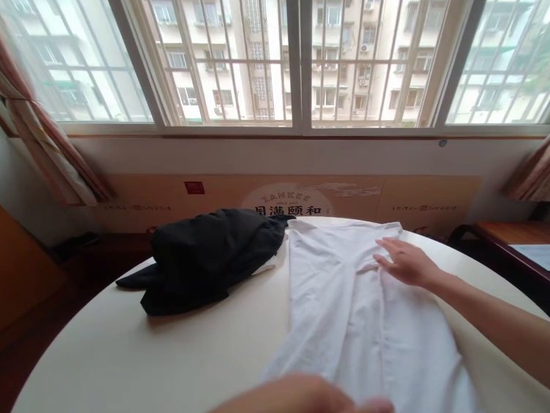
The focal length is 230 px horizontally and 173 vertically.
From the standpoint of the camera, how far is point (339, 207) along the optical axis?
1.474 meters

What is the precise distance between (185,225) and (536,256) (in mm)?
1359

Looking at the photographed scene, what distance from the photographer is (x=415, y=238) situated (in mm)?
601

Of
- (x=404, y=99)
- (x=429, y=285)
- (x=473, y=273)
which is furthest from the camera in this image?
(x=404, y=99)

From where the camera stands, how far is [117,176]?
61.29 inches

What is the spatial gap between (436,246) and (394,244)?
22.0cm

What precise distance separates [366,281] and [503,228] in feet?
4.268

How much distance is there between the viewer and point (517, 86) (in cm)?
140.7

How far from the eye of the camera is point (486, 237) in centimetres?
105.0

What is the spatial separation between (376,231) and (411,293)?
0.274 meters

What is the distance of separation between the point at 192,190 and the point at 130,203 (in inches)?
16.07

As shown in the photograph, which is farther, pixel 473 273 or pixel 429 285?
pixel 473 273

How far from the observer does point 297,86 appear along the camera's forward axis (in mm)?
1199

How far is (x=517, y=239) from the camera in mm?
979

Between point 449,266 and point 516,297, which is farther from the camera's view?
point 449,266

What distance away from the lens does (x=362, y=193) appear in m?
1.398

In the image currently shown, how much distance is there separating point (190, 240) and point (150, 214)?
1403 millimetres

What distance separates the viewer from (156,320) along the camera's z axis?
39.2 cm

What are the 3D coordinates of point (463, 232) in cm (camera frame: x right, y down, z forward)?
(115.6, 20.5, 126.1)

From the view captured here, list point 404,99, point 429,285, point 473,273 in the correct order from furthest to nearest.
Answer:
point 404,99 → point 473,273 → point 429,285

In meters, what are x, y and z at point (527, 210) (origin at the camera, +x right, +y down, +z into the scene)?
(1.544, 0.025, 1.218)

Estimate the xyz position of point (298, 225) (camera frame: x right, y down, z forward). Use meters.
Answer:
(0.069, 0.073, 0.656)
